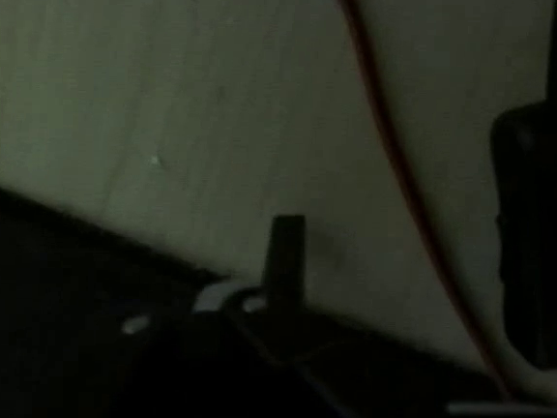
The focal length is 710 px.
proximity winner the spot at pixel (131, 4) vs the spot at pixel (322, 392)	The spot at pixel (322, 392).
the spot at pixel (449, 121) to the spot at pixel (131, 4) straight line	3 in.
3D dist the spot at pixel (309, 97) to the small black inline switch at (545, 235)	2 in.
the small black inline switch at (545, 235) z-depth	6 in.
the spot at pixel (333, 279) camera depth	7 in.
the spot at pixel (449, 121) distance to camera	6 in.
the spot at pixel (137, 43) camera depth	6 in.
